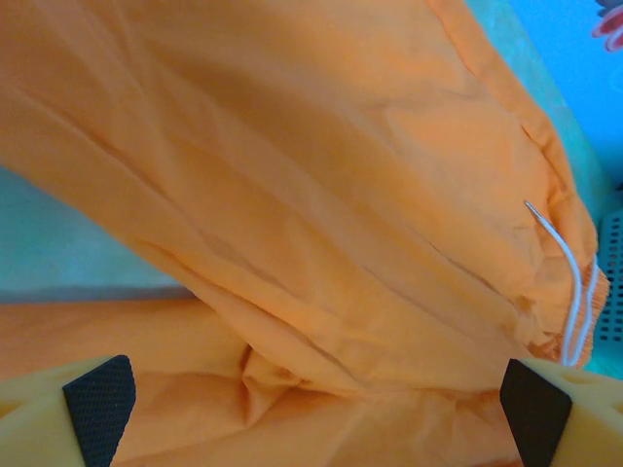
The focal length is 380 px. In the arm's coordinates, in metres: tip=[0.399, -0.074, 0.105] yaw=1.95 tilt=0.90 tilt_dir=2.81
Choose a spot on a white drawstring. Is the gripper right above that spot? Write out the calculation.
White drawstring: pixel (574, 310)
Going straight down, the gripper lands at: (187, 321)
Offset right in the picture ≈ 0.359 m
Offset up in the picture ≈ -0.006 m, after correcting for the viewing angle (in raw pixels, the point is above the landing spot)
Picture right, in the arm's axes = (cos(yaw), sin(yaw)) = (cos(1.95), sin(1.95)) = (-0.370, 0.929)
Picture up, in the arm's axes = (-sin(yaw), cos(yaw)) = (-0.929, -0.370)
Move = offset right × picture right + offset up × picture up = 0.359 × (-0.370, 0.929) + (-0.006) × (-0.929, -0.370) = (-0.127, 0.336) m
Goal = tip + move = (0.399, -0.074) + (-0.127, 0.336) = (0.272, 0.262) m
Distance to move = √((-0.127)² + 0.336²) = 0.359 m
Lined up (within 0.02 m)? 0.359 ≥ 0.02, so no
